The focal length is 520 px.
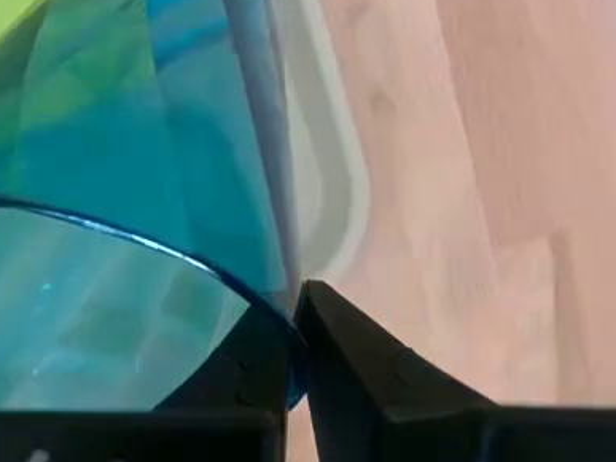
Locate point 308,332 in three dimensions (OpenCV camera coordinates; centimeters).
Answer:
(0.0, 1.7, 8.8)

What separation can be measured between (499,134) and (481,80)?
1.25 inches

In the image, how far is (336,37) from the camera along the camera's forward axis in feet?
0.89

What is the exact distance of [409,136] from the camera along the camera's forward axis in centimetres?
29.2

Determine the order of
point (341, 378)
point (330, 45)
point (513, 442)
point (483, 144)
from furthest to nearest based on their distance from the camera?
point (483, 144)
point (330, 45)
point (341, 378)
point (513, 442)

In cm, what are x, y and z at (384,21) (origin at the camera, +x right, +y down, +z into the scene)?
(3.9, -10.9, 27.3)

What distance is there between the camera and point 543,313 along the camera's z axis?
334 mm

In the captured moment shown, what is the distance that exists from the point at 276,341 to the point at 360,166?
0.20 metres

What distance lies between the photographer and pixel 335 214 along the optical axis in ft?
0.96

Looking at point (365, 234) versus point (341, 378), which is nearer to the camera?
point (341, 378)

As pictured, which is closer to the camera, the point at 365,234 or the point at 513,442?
the point at 513,442

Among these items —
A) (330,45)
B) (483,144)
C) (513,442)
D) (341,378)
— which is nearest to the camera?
(513,442)

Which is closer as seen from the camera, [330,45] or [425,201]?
[330,45]

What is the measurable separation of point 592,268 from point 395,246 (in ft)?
0.39

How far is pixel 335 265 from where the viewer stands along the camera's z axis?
294 millimetres

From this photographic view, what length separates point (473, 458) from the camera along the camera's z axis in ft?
0.13

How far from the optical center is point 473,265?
319 millimetres

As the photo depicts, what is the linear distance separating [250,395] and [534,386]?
1.086 feet

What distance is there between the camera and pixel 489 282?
324 millimetres

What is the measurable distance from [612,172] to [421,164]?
0.11 meters

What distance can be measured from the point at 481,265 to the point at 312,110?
0.448 feet

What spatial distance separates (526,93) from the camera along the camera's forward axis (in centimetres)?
29.5

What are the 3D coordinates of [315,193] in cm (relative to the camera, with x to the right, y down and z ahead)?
(0.3, -2.1, 29.1)
